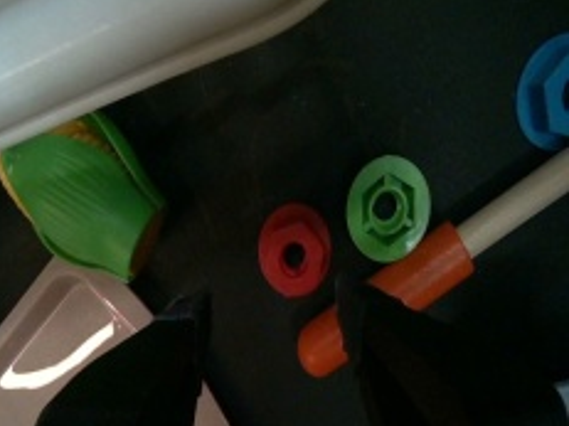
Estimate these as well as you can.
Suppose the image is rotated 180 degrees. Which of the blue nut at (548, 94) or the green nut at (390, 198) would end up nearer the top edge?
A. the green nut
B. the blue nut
A
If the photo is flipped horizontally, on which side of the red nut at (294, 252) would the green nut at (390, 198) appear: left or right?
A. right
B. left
B
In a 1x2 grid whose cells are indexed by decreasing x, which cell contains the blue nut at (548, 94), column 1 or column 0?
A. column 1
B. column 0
B
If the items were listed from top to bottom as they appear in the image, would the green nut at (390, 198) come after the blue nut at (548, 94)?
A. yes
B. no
A
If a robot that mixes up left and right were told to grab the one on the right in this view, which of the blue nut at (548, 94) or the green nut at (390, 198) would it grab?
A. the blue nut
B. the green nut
B
